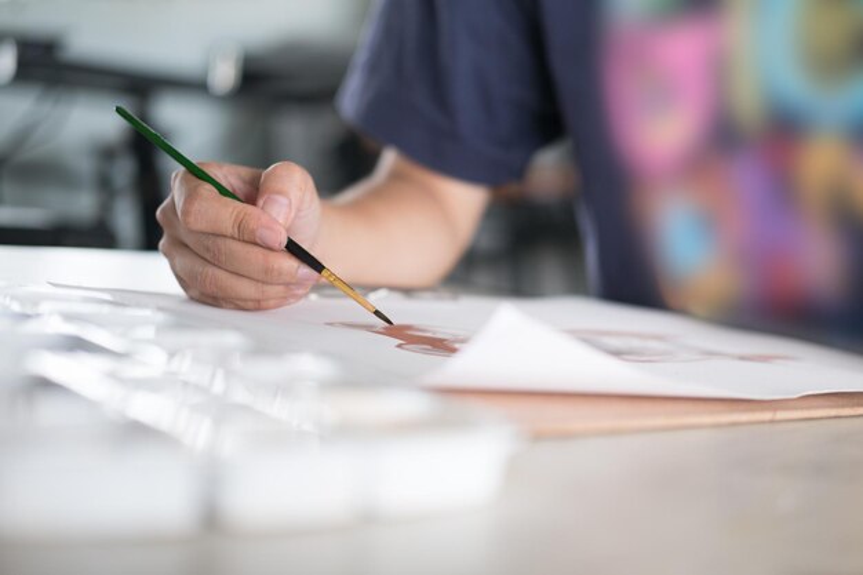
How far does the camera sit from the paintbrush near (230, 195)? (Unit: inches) The paintbrush near (230, 195) sits about 30.0 in away.
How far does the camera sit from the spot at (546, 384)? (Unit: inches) The spot at (546, 384) sits about 22.0 in away.
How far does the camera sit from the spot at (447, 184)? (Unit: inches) The spot at (447, 184) sits about 43.9 in away.
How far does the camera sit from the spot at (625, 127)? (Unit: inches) The spot at (625, 127) sits about 40.8 in away.
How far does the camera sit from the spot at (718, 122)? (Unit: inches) The spot at (718, 122) sits about 37.3 in away.
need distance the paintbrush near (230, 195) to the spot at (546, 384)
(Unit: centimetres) Best guess: 26.2 cm.
